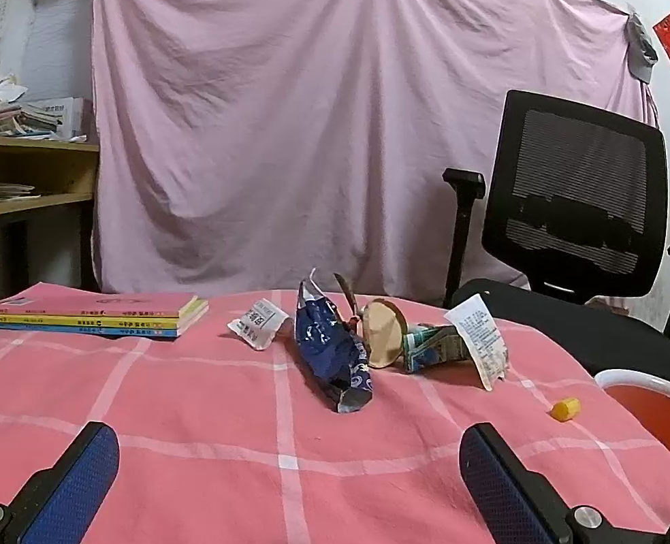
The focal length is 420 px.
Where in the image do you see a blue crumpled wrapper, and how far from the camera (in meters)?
(334, 357), 0.283 meters

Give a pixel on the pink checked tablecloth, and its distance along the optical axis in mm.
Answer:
[215, 496], 161 mm

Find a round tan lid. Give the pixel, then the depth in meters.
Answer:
[385,333], 0.317 meters

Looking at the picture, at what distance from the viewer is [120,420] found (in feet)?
0.633

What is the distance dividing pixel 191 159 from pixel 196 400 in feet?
3.184

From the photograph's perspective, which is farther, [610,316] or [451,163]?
[451,163]

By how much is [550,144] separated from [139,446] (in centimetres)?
103.5

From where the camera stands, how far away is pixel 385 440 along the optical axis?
221 millimetres

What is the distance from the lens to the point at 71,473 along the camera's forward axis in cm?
7.3

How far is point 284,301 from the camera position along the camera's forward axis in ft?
1.452

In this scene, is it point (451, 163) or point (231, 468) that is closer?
point (231, 468)

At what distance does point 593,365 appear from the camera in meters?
0.508

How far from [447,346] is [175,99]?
3.404 ft

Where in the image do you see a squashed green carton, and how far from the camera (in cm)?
[433,346], 30.9 cm

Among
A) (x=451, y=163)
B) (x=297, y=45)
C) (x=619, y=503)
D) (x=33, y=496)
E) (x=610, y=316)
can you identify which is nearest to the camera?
(x=33, y=496)

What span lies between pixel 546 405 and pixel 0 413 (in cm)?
37.6

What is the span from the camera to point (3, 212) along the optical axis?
62.0cm

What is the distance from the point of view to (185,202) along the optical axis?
1.076 meters

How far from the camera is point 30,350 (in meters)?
0.246

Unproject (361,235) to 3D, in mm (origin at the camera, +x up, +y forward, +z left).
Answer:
(98, 1138, -72)

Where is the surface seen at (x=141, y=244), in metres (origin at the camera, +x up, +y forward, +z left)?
(0.085, 1.074, 0.532)
